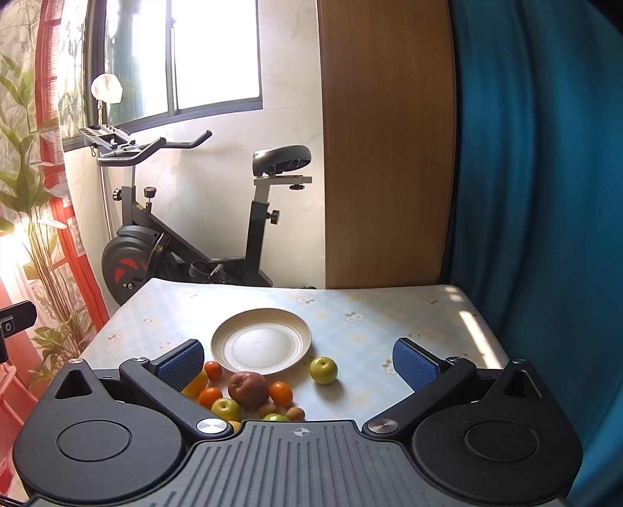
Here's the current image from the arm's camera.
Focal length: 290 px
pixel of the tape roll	no tape roll in this image
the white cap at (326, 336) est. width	white cap not visible
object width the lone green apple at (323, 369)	4.8 centimetres
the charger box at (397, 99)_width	not found
